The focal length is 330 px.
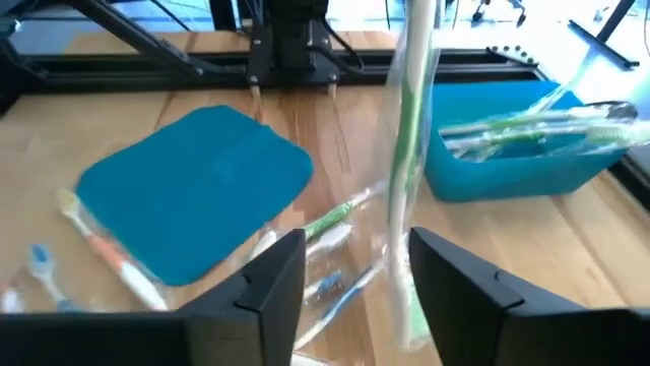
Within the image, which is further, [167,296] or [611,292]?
[611,292]

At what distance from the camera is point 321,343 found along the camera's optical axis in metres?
0.25

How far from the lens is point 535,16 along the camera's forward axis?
2836 millimetres

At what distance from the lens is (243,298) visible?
62 millimetres

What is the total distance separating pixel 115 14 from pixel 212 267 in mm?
323

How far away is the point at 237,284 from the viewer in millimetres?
67

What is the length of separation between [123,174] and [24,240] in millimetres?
98

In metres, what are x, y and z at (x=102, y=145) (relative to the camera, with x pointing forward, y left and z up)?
(0.374, 0.263, 0.042)

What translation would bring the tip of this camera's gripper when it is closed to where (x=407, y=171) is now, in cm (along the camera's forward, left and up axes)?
(2.4, -2.0, 2.3)

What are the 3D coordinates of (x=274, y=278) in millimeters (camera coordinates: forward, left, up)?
(70, 12, -20)

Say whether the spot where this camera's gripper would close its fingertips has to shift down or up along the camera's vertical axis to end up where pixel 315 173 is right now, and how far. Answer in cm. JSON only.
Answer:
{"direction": "up", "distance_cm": 2.9}

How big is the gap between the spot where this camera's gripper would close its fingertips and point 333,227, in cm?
19.9

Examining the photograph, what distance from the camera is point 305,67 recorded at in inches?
17.92

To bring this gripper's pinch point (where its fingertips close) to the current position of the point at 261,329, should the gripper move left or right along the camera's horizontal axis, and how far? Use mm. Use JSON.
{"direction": "left", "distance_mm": 24}

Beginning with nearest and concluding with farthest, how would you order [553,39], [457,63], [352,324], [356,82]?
[352,324], [356,82], [457,63], [553,39]

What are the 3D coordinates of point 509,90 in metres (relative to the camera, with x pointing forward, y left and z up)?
(0.383, -0.208, 0.107)

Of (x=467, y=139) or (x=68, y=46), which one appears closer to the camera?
(x=467, y=139)

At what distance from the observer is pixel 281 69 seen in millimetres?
454

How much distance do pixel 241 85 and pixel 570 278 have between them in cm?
43.9

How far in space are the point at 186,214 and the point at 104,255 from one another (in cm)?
7.4

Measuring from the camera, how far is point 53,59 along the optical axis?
451 mm

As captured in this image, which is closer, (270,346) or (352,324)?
(270,346)

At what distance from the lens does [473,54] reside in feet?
1.73

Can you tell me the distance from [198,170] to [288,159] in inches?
3.87

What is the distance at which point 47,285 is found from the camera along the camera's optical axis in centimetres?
26.1

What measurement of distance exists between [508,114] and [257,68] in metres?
0.32

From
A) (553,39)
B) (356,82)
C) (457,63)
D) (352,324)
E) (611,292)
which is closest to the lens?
(352,324)
